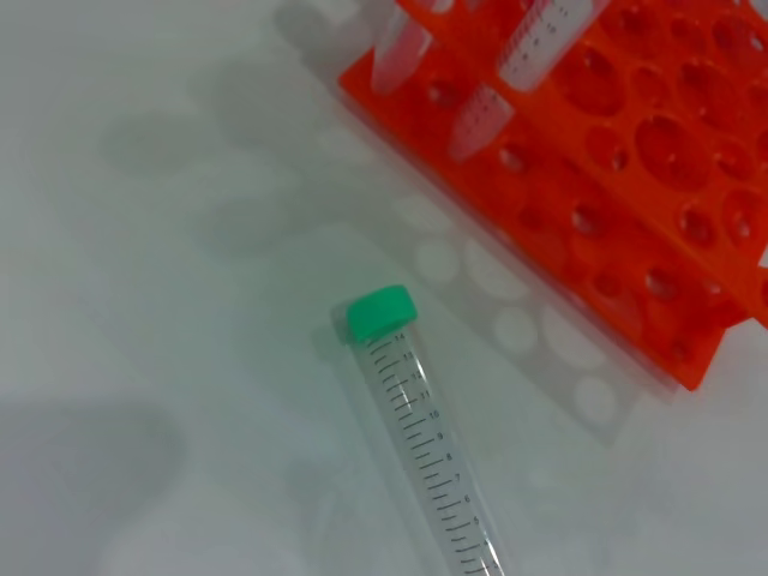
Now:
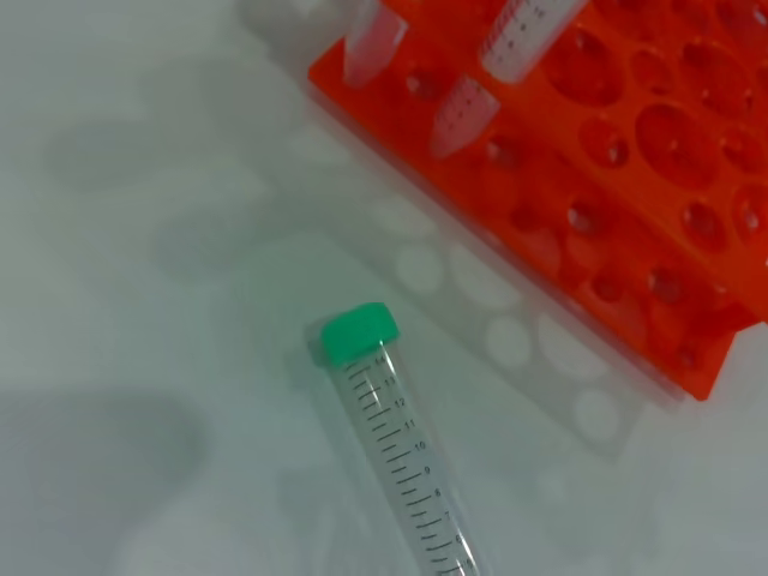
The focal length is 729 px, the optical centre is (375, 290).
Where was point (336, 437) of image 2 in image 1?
[357, 407]
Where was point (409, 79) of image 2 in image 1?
[431, 89]
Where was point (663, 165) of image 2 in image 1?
[660, 171]
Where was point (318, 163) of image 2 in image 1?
[346, 162]
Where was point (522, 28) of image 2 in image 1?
[535, 42]
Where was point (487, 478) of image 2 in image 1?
[493, 451]
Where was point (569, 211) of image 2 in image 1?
[573, 214]
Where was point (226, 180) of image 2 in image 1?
[263, 173]
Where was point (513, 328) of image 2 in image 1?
[519, 318]
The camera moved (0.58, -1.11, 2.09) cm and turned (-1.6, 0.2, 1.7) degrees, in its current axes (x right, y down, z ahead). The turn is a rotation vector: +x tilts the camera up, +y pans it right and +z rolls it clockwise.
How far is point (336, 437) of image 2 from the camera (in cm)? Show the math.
Same point in image 1: (357, 407)
Lens distortion: small
Without the rotation = (357, 407) rotated by (1.6, -0.2, -1.7) degrees = (358, 387)
Shift in y = 387 - 437 = -50 px
Pixels from centre = 387 - 290 = 97 px
Depth = (focal length * move down - pixels from centre * move ahead) / shift = (729 * (-1.11) - 97 * 2.09) / (-50) = (-809.19 - 202.73) / (-50) = -1011.92 / (-50) = 20.2 cm
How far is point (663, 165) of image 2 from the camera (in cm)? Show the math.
Same point in image 1: (660, 171)
Lens distortion: small
Without the rotation = (660, 171) rotated by (1.6, -0.2, -1.7) degrees = (655, 142)
Shift in y = 142 - 165 = -23 px
Pixels from centre = 142 - 290 = -148 px
Depth = (focal length * move down - pixels from centre * move ahead) / shift = (729 * (-1.11) - (-148) * 2.09) / (-23) = (-809.19 - (-309.32)) / (-23) = -499.87 / (-23) = 21.7 cm
